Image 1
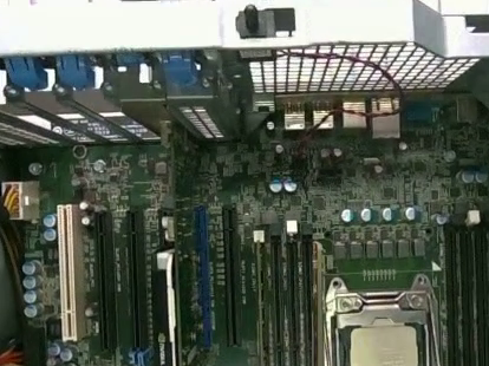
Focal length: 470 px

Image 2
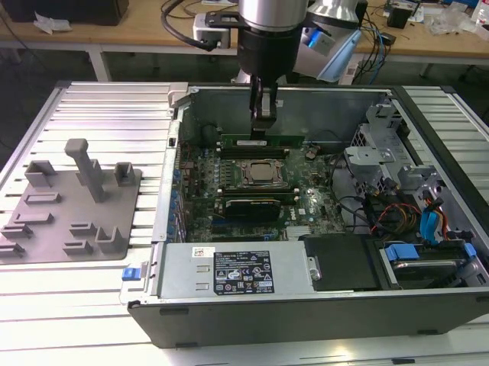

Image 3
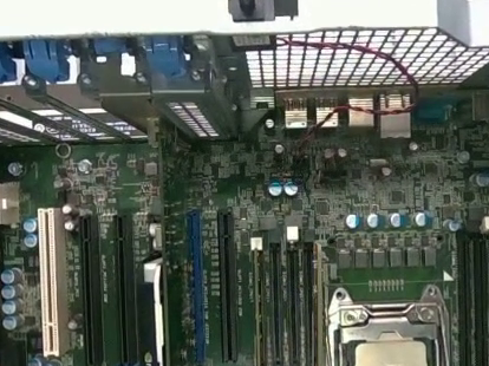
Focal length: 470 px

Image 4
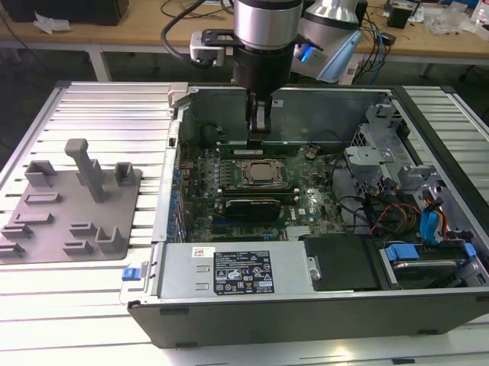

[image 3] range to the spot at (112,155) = 29 centimetres
